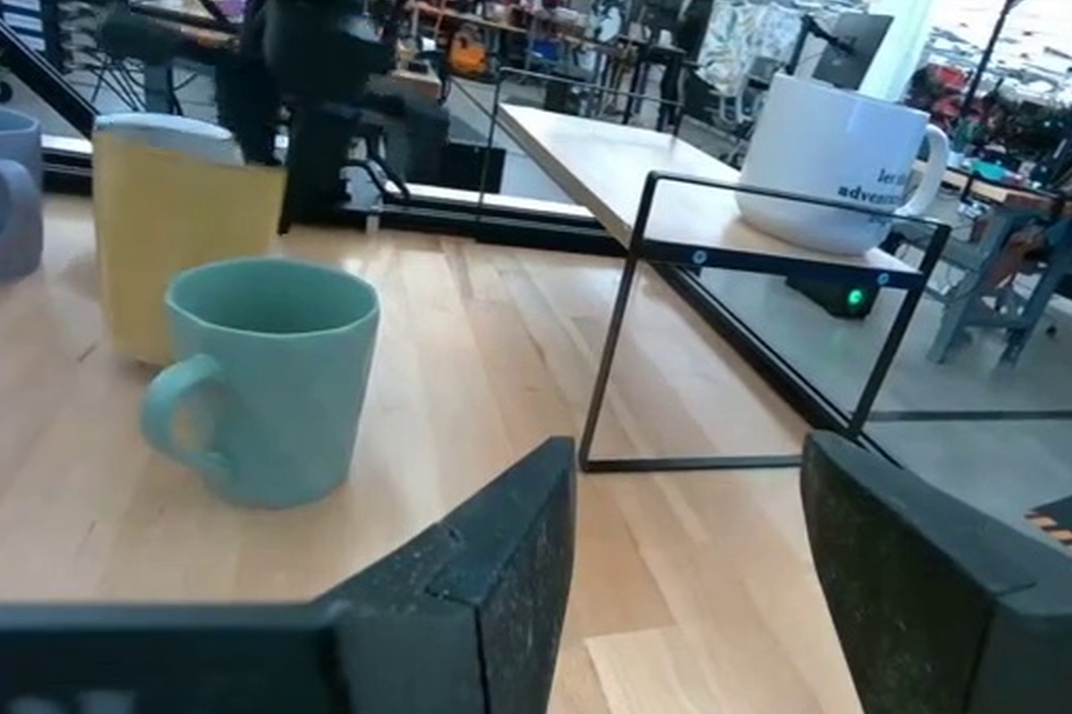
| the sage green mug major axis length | 5 in |
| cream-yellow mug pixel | (177, 232) |
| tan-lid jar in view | no |
